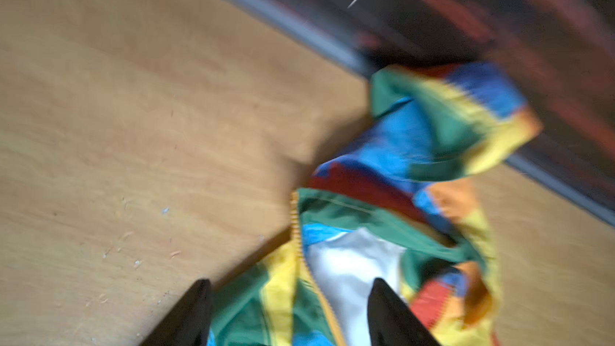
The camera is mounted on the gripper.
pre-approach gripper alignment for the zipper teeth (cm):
right 4, down 14
